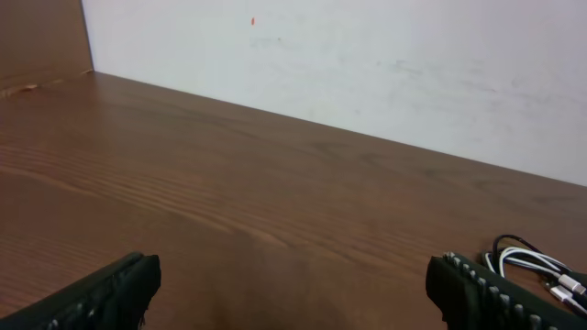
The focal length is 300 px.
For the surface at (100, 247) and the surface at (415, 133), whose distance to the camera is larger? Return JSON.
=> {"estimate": "surface at (415, 133)"}
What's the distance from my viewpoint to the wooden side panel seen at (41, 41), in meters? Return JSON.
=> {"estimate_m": 0.538}
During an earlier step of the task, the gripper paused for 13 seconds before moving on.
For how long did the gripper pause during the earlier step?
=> The gripper paused for 13 seconds.
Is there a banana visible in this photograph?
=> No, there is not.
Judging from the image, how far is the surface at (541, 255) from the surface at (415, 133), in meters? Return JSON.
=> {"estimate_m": 0.304}
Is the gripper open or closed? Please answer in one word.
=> Open
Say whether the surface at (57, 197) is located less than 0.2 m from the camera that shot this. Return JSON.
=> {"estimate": false}
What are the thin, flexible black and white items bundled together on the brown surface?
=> Cables with connectors.
